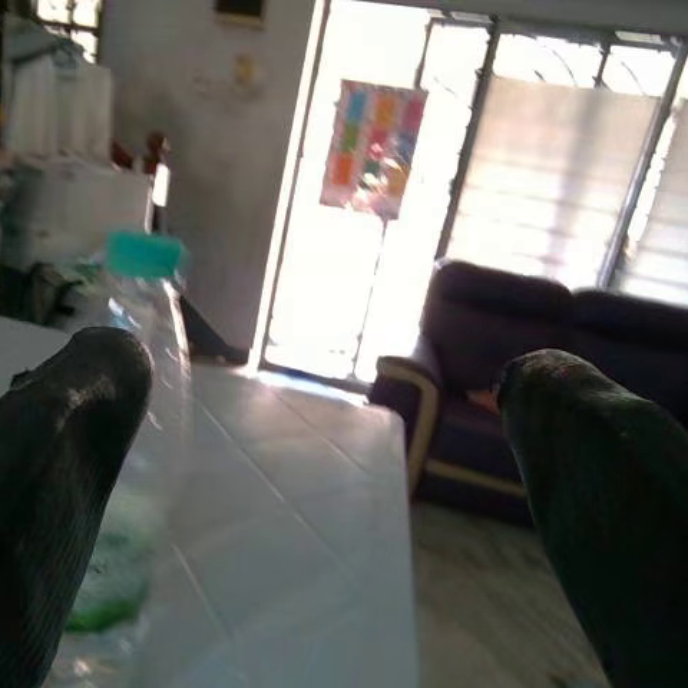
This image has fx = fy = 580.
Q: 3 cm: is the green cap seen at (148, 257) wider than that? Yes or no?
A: No.
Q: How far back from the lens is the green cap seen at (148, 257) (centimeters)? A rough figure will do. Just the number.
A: 21
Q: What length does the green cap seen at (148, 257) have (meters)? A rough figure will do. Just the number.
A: 0.03
